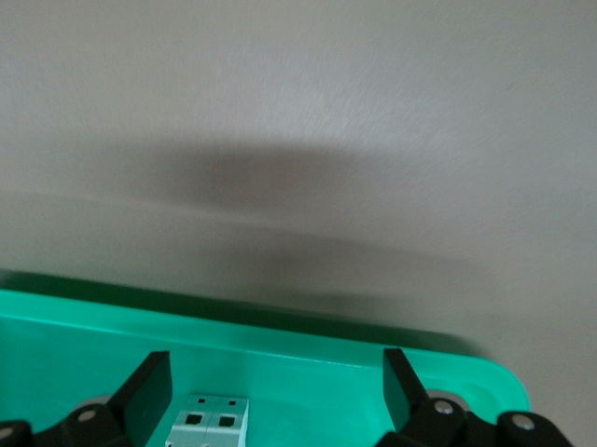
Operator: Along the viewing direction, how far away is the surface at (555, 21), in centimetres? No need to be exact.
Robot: Estimated at 17 centimetres.
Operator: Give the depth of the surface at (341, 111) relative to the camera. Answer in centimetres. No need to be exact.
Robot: The depth is 18 centimetres.
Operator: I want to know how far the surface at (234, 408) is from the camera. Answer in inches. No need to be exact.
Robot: Estimated at 8 inches.
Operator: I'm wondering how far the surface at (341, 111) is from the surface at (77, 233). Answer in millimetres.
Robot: My estimate is 155 millimetres.
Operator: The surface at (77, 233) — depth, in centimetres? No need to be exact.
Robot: Around 19 centimetres.
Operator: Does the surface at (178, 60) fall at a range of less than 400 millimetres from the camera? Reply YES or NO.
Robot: YES
